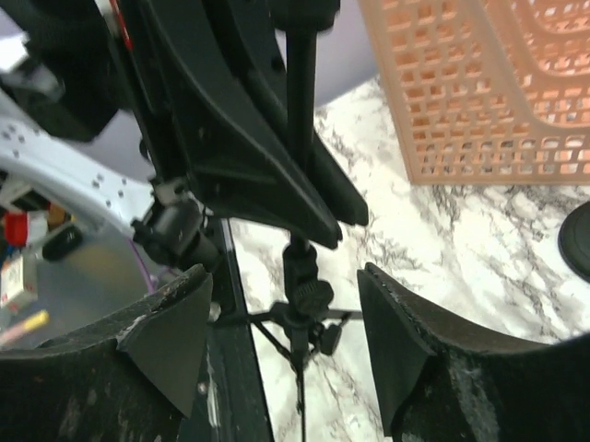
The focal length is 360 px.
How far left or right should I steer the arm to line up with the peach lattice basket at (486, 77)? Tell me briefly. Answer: From here, 185 mm to the right.
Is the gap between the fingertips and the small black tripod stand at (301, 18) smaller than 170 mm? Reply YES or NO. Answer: YES
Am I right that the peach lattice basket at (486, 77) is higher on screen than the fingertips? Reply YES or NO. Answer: YES.
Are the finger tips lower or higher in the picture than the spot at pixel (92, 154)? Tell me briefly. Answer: The finger tips are lower in the picture.
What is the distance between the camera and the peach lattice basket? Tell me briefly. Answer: Roughly 337 mm from the viewpoint.
